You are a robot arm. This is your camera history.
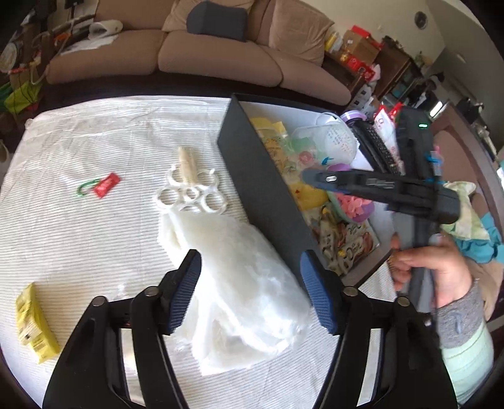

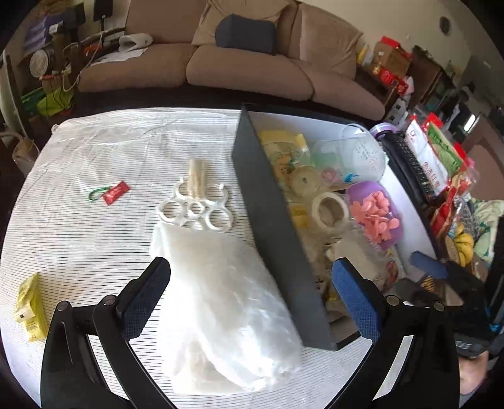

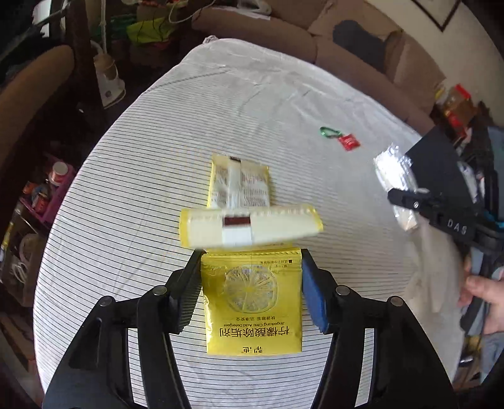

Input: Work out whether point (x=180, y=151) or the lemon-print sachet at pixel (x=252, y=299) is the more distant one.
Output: point (x=180, y=151)
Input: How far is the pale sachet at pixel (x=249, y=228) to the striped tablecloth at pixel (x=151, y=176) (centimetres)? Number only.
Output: 10.9
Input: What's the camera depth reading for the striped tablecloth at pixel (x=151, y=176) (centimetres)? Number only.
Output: 15.7
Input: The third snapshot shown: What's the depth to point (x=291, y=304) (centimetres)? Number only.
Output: 9.5
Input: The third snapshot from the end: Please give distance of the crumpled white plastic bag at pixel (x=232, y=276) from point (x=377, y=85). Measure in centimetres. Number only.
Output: 250.7
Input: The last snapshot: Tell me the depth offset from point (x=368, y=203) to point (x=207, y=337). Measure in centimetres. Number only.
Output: -13.4
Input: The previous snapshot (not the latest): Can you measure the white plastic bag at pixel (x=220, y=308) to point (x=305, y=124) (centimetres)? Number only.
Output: 32.8
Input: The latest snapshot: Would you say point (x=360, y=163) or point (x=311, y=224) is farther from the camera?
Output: point (x=360, y=163)
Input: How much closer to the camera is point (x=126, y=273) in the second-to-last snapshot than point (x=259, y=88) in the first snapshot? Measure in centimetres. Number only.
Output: 68.5
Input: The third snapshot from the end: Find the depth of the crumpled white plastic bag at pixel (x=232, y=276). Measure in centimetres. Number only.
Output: 19.9
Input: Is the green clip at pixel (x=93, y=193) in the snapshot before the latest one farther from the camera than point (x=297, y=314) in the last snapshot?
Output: yes
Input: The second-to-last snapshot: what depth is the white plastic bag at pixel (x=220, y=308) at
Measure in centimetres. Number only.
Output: 16.7
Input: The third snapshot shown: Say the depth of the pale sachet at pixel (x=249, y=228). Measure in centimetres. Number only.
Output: 10.5
